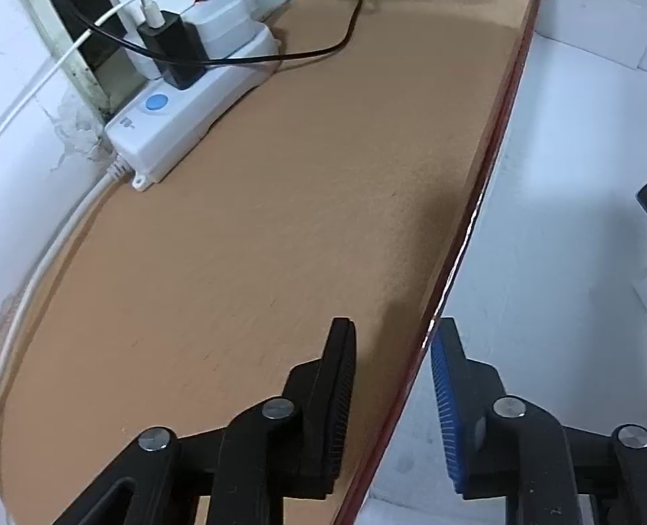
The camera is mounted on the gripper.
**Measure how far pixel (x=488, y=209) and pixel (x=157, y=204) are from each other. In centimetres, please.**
About 18 centimetres apart.

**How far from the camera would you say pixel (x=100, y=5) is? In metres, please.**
Somewhere near 0.20 metres.

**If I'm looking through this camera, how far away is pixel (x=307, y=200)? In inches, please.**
8 inches, roughly.

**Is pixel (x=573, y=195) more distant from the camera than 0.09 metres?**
Yep.

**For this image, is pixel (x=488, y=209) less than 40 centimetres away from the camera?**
Yep.

